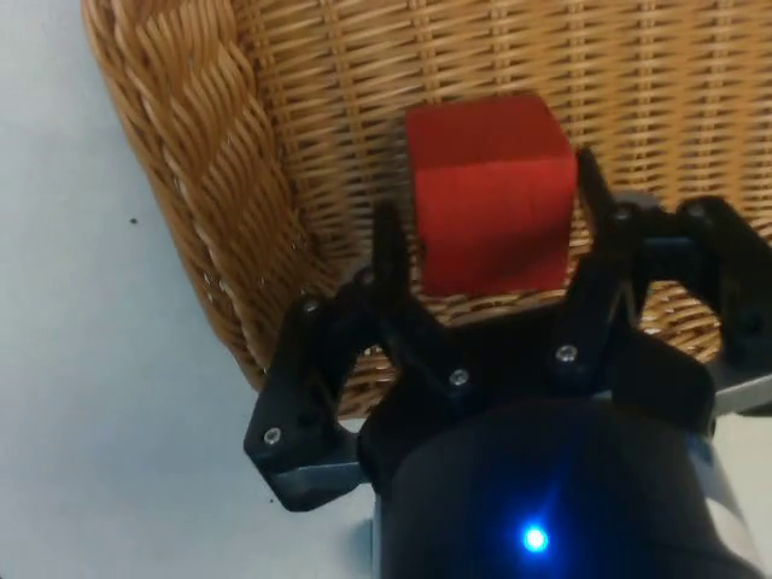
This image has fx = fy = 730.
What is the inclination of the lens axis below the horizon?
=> 54 degrees
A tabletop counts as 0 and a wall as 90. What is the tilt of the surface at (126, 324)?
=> 0 degrees
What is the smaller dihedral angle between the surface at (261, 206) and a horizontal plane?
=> 65 degrees
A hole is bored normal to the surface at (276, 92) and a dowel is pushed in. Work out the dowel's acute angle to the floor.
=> 84 degrees
